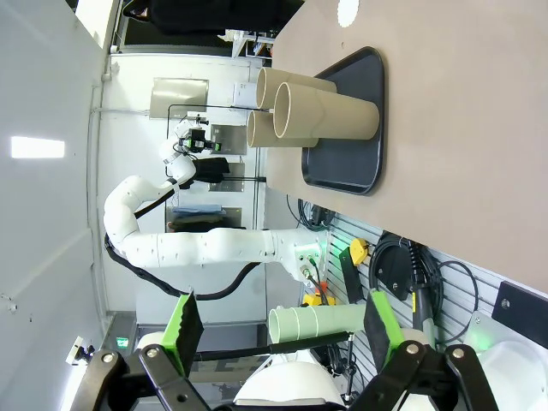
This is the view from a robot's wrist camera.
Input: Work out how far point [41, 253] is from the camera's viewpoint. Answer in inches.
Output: 84.8 inches
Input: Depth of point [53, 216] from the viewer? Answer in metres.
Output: 2.432 metres
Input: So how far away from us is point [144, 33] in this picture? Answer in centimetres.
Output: 365.9 centimetres
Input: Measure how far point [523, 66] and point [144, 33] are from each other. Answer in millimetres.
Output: 4749 millimetres
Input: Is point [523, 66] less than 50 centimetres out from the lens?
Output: yes
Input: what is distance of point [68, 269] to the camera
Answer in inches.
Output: 107.7 inches
